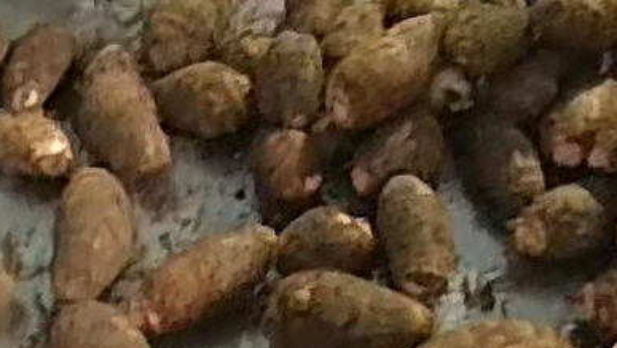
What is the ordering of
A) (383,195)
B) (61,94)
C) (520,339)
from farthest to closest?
(61,94)
(383,195)
(520,339)

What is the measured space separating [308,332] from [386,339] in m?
0.045

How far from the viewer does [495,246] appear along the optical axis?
713 mm

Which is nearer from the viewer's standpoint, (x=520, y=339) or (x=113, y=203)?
(x=520, y=339)

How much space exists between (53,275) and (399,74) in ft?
0.838

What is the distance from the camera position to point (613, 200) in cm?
67.7

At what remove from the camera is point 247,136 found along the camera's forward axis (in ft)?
2.461

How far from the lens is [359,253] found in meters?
0.669

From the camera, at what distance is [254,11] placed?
84.5 cm

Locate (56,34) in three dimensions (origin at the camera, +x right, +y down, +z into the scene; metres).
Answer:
(-0.183, -0.101, 0.788)

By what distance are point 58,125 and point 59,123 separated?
0.59 inches

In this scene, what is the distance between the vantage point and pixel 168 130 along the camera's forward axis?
756 millimetres

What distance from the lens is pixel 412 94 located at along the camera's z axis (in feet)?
2.323

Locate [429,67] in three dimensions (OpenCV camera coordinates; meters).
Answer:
(0.080, -0.070, 0.708)

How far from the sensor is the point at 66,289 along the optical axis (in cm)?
66.8

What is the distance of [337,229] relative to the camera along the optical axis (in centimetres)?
66.6

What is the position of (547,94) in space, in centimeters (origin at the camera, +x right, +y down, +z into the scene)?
(15.7, -5.2, 70.5)

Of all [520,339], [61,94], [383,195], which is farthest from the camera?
[61,94]

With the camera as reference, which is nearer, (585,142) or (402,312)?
(402,312)

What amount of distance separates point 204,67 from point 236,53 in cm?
3.5

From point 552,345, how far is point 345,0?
1.013 feet

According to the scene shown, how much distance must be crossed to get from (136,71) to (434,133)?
0.694ft

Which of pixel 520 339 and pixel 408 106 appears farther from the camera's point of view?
pixel 408 106
